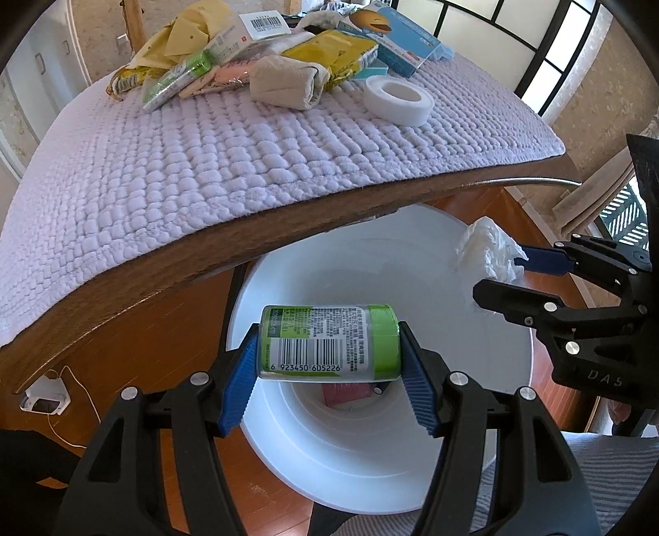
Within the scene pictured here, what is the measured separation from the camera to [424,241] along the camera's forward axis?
0.255 m

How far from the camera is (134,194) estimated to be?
0.348 ft

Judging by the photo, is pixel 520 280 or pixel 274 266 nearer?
pixel 520 280

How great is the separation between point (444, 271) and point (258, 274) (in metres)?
0.200

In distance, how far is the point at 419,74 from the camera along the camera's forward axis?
0.197 m

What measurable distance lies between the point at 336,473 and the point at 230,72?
1.118 ft

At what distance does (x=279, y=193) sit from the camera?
0.114 m

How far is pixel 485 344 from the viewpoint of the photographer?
237 mm

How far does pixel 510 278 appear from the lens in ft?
0.391

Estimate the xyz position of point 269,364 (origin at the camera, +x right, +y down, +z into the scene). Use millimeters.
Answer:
(-25, 41, 103)

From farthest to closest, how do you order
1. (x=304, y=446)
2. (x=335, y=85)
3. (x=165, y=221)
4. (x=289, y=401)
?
(x=289, y=401)
(x=304, y=446)
(x=335, y=85)
(x=165, y=221)

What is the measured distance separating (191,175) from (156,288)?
0.063 m

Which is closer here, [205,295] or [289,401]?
[289,401]

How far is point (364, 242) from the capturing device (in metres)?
0.262

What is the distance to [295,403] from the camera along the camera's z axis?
0.284 metres

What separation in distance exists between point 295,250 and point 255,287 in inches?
1.93

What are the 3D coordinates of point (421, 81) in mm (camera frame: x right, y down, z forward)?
(95, -189, 189)

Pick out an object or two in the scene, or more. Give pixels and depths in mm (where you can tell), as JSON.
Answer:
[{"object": "tabletop", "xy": [173, 264], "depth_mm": 99}, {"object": "green bottle", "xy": [330, 342], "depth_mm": 107}, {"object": "white trash bin", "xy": [405, 467]}]
